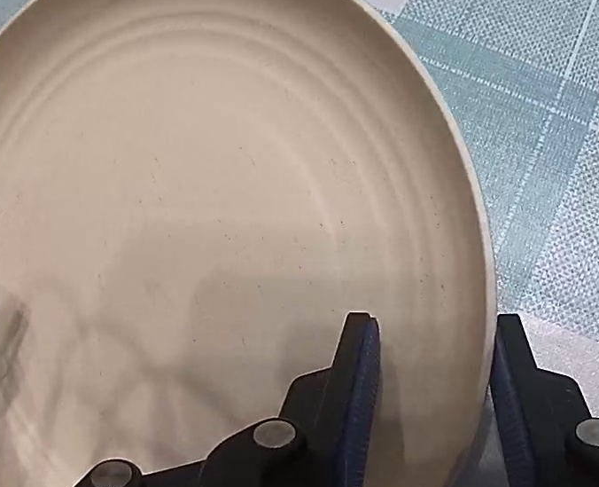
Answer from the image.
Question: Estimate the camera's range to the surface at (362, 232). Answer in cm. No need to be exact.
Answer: 15 centimetres

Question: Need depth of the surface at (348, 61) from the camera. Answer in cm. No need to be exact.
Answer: 15 centimetres

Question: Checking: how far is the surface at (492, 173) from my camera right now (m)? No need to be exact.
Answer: 0.16 metres

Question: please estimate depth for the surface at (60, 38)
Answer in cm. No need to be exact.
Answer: 17 centimetres

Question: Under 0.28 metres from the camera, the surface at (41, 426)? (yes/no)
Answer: yes

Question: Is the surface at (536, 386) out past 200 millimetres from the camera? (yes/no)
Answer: no

